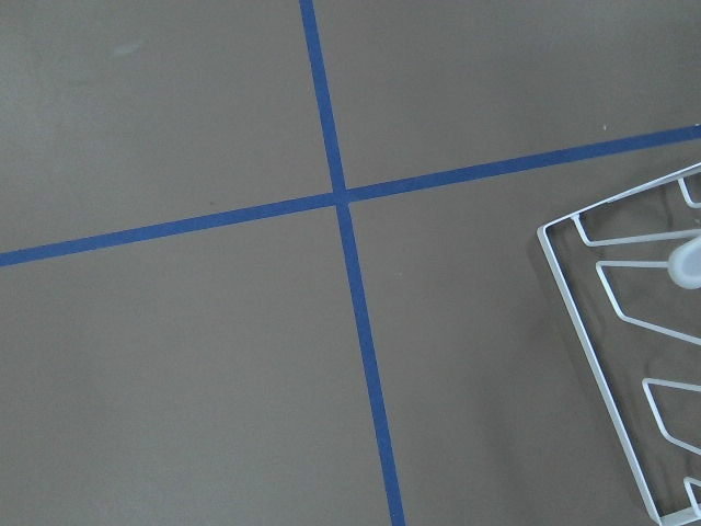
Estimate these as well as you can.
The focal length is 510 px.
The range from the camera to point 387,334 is 0.38 m.
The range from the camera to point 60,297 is 0.39 m.
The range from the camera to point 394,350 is 0.38 m.
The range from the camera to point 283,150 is 0.39 m.
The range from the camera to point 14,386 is 0.39 m.
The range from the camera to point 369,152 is 0.38 m.
